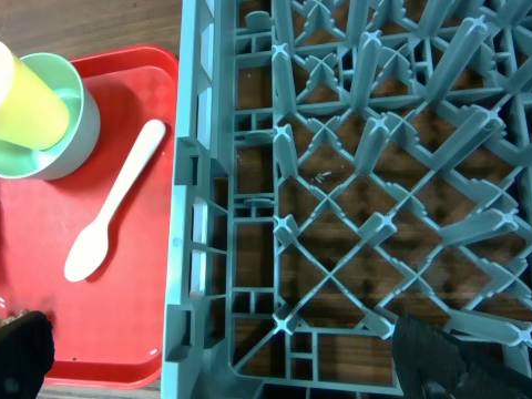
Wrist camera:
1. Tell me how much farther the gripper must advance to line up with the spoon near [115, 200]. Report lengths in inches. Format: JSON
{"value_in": 8.4}
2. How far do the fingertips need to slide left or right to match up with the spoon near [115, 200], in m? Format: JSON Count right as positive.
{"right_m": -0.094}
